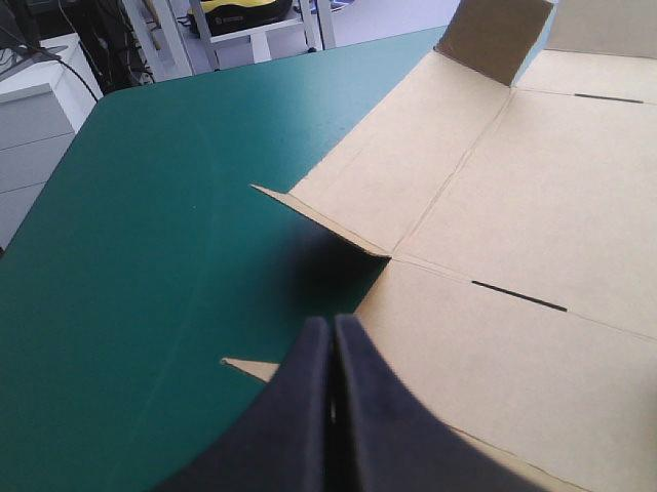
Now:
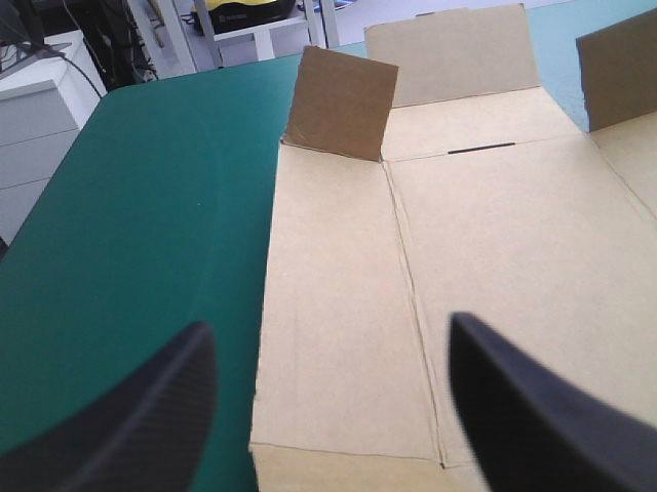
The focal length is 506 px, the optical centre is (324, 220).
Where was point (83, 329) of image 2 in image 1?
[80, 334]
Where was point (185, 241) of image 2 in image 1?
[183, 244]
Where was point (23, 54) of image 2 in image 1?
[19, 58]
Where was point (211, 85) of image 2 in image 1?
[208, 87]
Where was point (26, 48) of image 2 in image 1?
[22, 52]
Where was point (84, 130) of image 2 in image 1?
[80, 134]
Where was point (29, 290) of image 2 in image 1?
[25, 295]
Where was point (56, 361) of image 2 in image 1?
[53, 367]
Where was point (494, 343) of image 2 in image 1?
on the gripper
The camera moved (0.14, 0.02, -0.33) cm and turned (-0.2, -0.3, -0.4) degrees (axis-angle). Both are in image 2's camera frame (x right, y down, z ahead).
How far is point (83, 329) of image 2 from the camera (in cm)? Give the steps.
Same point in image 1: (80, 334)
Lens distortion: small
Corrected for the turn = (80, 334) rotated by (0.2, 0.3, 0.4) degrees = (83, 330)
Shift in y = 330 − 329 = 1 px, too small to triangulate
Estimated depth ≈ 37.6 cm
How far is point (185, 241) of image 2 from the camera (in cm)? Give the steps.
Same point in image 1: (183, 244)
Lens distortion: small
Corrected for the turn = (183, 244) rotated by (0.2, 0.3, 0.4) degrees = (186, 241)
Shift in x = 186 − 185 = 1 px, too small to triangulate
Estimated depth ≈ 43.8 cm
